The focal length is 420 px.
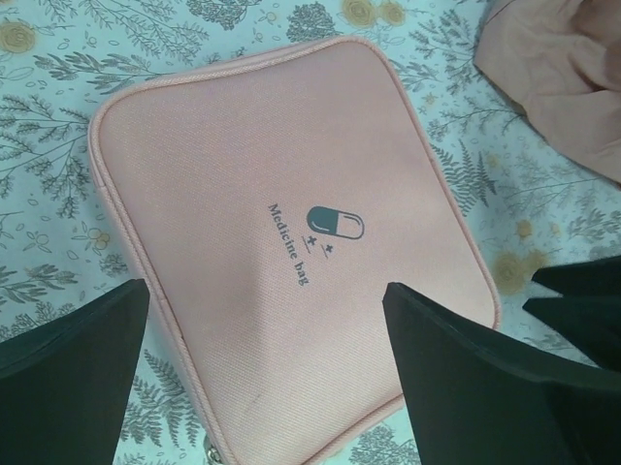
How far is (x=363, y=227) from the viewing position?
274 mm

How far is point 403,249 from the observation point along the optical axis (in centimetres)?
28.2

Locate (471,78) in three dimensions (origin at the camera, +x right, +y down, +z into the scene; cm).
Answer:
(17.6, -17.0, 47.8)

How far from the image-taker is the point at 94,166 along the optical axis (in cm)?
21.7

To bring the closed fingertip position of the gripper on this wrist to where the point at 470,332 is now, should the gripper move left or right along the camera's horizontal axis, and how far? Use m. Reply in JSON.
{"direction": "right", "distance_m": 0.052}

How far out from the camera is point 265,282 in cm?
24.3

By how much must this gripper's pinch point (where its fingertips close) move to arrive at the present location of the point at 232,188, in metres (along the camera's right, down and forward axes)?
(-0.031, -0.046, 0.094)

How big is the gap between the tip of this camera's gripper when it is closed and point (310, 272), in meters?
0.108

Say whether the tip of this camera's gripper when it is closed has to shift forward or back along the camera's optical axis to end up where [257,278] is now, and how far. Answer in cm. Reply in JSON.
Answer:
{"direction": "forward", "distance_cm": 9.3}

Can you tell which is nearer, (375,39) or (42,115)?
(42,115)

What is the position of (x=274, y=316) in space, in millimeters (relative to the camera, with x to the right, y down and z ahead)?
(-22, 49, 242)

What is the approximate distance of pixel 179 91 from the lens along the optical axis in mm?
243

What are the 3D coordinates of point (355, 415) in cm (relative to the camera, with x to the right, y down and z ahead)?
(2.8, 11.4, 26.1)

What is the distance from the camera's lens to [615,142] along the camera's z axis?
521 millimetres

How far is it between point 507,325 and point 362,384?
0.244 m

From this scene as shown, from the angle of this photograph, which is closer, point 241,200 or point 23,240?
point 241,200

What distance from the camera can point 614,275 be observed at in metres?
0.340

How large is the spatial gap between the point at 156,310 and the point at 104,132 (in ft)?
0.337

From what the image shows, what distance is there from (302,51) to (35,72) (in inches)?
8.33

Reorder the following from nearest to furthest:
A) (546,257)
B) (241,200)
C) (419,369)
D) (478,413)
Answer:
(478,413)
(419,369)
(241,200)
(546,257)

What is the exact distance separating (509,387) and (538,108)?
503 millimetres

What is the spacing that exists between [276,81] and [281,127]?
0.104ft

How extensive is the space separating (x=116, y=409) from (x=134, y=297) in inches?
1.31

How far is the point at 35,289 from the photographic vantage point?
0.936ft

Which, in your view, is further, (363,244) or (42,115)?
(42,115)

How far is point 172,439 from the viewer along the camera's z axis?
30.5cm

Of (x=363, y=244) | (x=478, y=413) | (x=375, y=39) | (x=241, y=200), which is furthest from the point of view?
(x=375, y=39)
